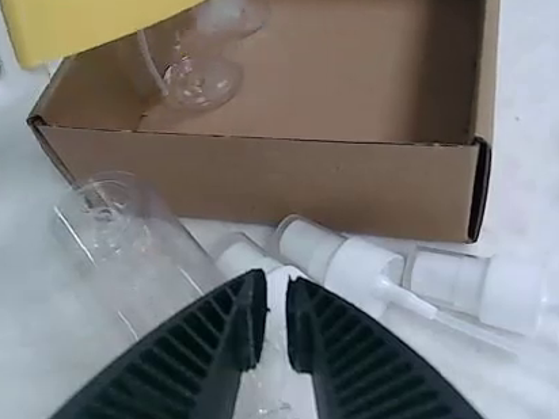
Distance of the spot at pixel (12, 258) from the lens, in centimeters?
29.2 centimeters.
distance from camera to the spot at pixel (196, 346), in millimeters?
115 millimeters.
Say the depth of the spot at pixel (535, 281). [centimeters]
22.7 centimeters.
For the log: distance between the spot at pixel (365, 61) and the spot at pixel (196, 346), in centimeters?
26.3 centimeters.
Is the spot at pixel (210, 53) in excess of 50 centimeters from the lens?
No.
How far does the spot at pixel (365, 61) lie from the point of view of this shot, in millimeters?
345 millimeters.
